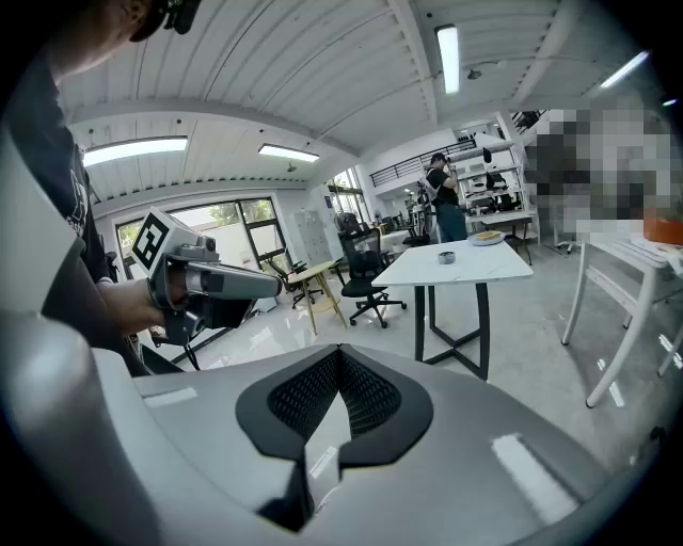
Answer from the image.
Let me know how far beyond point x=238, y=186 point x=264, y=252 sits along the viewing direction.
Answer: approx. 0.90m
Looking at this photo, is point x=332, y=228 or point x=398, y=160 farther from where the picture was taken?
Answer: point x=398, y=160
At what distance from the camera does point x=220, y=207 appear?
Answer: approx. 2.98m
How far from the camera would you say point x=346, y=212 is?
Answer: approx. 5.70m
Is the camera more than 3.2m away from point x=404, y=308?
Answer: no
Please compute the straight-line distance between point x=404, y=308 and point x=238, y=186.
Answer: approx. 3.92m
